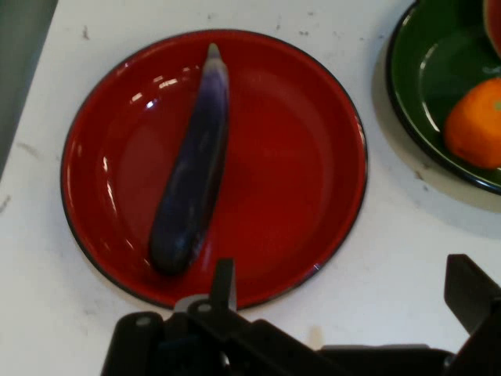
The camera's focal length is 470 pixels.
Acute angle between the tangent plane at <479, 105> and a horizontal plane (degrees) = 19
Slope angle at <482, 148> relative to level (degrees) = 76
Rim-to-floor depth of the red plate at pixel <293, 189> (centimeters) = 3.1
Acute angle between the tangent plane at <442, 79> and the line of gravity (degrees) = 89
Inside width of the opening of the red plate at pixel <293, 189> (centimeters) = 23.3
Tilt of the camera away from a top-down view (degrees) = 22
